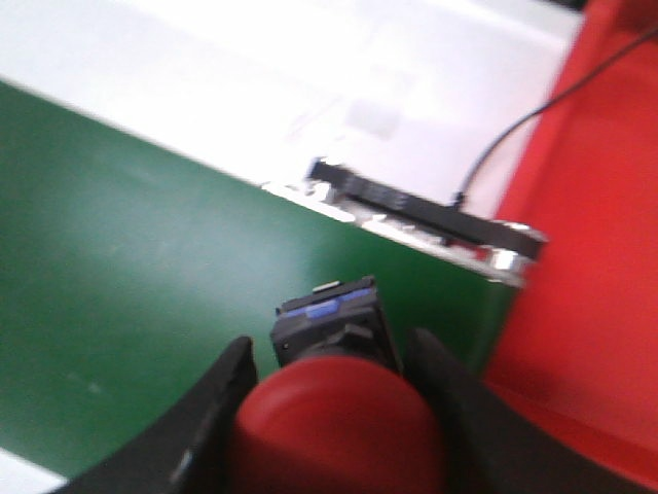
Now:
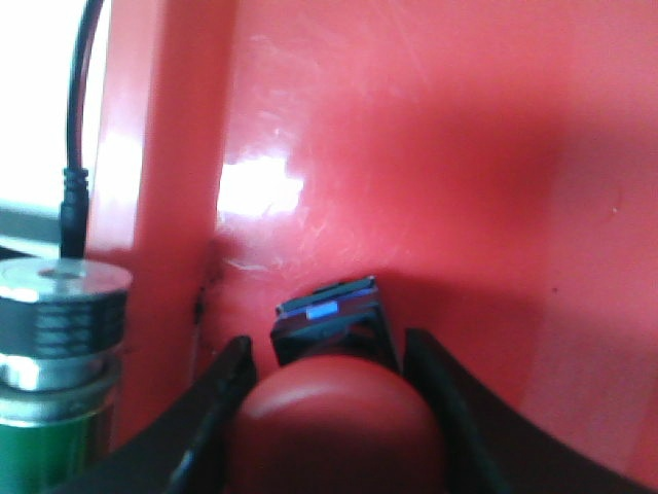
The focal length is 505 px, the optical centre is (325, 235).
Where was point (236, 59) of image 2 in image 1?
[552, 160]
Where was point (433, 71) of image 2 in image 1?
[653, 188]
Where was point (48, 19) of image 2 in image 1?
[459, 120]
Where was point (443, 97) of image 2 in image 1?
[657, 202]
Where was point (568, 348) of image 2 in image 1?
out of view
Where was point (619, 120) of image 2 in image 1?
out of view
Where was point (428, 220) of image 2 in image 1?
[639, 264]
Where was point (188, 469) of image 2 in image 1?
on the gripper
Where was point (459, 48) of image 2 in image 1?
out of view
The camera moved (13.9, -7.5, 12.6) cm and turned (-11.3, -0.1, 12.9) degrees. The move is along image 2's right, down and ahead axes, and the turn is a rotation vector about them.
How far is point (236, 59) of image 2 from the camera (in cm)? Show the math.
In image 1: (552, 160)
Lens distortion: small
Corrected for the turn = (552, 160) rotated by (11.3, 0.1, -12.9) degrees = (532, 1)
Shift in x = 532 - 236 = 296 px
Pixels from centre = 532 - 325 = 207 px
Depth = (focal length * move right - pixels from centre * move ahead) / shift = (505 * 13.9 - 207 * 12.6) / 296 = (7019.5 - 2608.2) / 296 = 4411.3 / 296 = 14.9 cm
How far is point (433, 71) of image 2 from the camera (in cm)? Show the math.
In image 1: (653, 188)
Lens distortion: small
Corrected for the turn = (653, 188) rotated by (11.3, 0.1, -12.9) degrees = (641, 7)
Shift in x = 641 - 433 = 208 px
Pixels from centre = 641 - 325 = 316 px
Depth = (focal length * move right - pixels from centre * move ahead) / shift = (505 * 13.9 - 316 * 12.6) / 208 = (7019.5 - 3981.6) / 208 = 3037.9 / 208 = 14.6 cm
